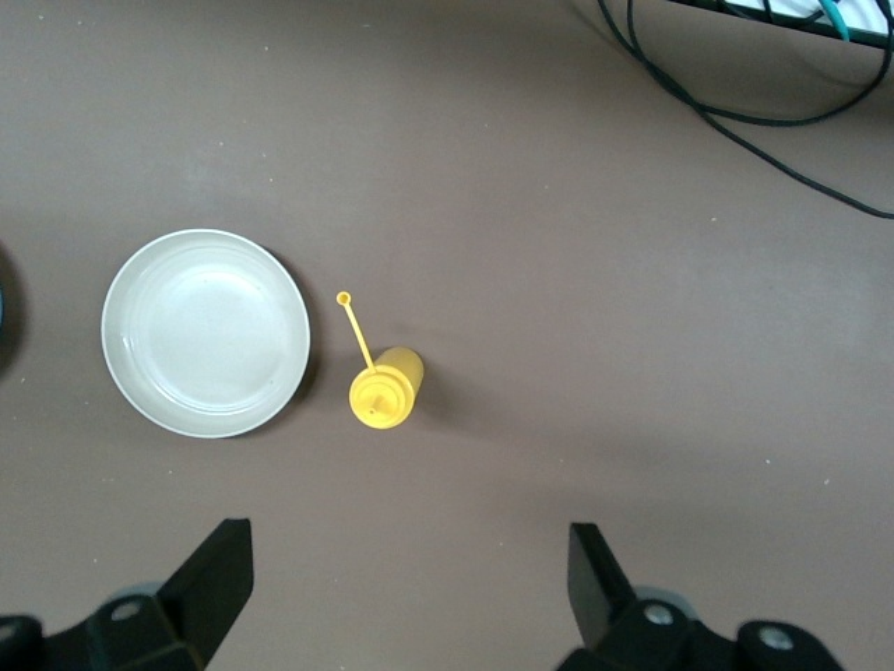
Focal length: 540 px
how far sideways is the yellow squeeze bottle at (383, 392) from the tool tip
Tell me briefly.
Answer:
36 millimeters left, approximately.
How far off is the plate at (206, 327) from the fingertips in each gripper direction? Tell me briefly.
Answer:
Move 224 millimeters left, 27 millimeters up and 370 millimeters forward.
Forward gap along the approach axis between gripper tips and the yellow squeeze bottle at (383, 392)? Tell me briefly.
Answer:
230 millimeters from the fingertips.
